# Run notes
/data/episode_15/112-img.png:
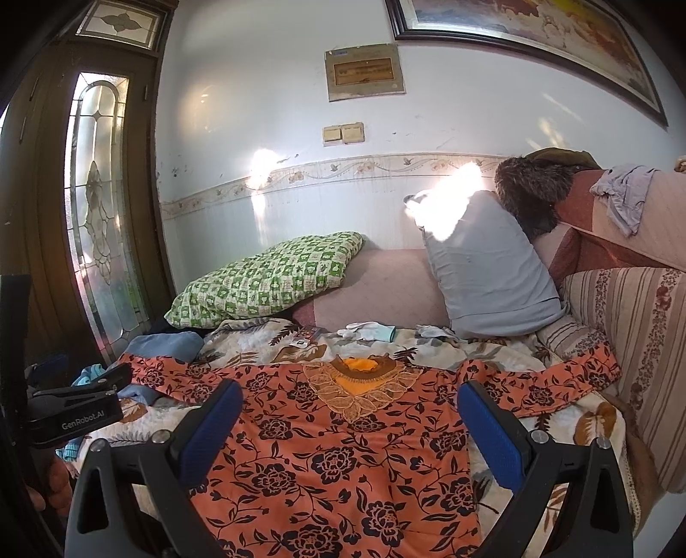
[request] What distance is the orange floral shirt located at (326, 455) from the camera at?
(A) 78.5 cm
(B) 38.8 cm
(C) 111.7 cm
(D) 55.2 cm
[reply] (B) 38.8 cm
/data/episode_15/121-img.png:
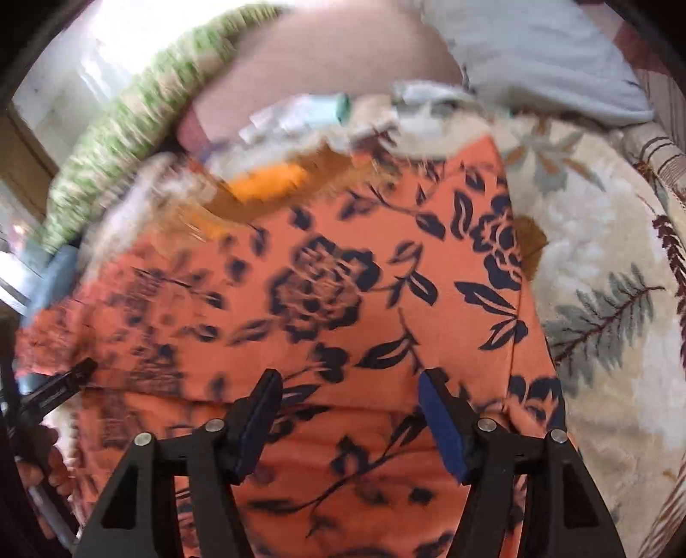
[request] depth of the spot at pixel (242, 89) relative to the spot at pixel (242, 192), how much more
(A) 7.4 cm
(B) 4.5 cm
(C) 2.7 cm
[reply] (A) 7.4 cm
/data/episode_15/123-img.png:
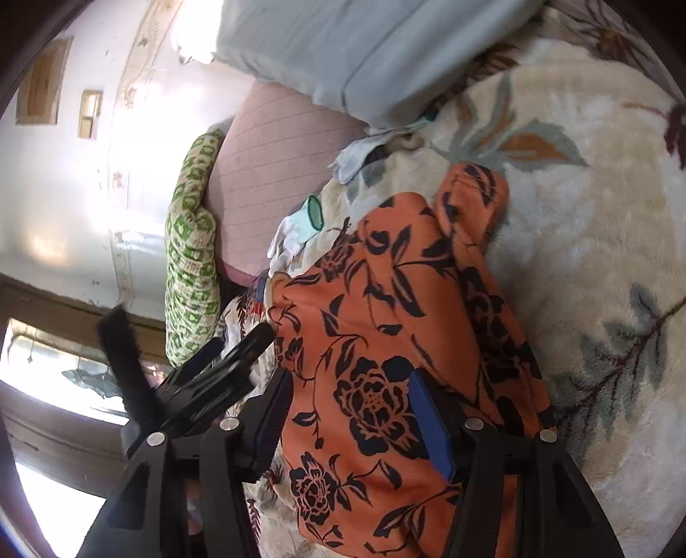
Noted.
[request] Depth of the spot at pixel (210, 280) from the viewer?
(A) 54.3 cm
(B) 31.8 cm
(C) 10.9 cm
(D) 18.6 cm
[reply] (A) 54.3 cm
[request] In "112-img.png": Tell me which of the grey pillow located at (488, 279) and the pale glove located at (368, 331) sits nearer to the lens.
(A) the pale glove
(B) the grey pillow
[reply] (B) the grey pillow
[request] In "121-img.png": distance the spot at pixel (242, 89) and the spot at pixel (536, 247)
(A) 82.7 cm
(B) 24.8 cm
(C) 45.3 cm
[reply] (C) 45.3 cm
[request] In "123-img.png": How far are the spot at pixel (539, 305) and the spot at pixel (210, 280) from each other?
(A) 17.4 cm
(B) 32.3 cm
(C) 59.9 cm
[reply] (C) 59.9 cm
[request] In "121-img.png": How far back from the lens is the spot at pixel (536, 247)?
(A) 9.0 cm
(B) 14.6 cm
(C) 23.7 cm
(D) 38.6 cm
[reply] (B) 14.6 cm
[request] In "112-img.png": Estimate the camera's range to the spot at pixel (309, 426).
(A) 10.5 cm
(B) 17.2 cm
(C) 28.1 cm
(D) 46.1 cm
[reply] (D) 46.1 cm
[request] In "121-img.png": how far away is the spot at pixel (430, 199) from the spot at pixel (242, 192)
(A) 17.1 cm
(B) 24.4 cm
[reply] (A) 17.1 cm
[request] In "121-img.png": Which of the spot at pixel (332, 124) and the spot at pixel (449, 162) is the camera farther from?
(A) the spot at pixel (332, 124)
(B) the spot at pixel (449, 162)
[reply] (A) the spot at pixel (332, 124)
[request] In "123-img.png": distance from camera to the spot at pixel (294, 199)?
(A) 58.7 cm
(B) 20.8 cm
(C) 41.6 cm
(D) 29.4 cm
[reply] (C) 41.6 cm
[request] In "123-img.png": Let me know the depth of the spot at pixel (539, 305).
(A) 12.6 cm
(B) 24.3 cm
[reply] (A) 12.6 cm
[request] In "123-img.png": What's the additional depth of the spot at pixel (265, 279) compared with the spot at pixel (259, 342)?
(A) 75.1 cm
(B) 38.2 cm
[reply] (B) 38.2 cm
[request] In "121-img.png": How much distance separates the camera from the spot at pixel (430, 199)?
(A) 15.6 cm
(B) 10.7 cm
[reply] (A) 15.6 cm
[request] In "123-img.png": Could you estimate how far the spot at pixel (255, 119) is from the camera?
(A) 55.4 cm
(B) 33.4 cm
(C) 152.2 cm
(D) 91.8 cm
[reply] (B) 33.4 cm
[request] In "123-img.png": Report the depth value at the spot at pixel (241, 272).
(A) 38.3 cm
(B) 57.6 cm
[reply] (B) 57.6 cm
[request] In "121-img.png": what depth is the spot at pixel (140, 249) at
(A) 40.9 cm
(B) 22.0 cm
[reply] (B) 22.0 cm
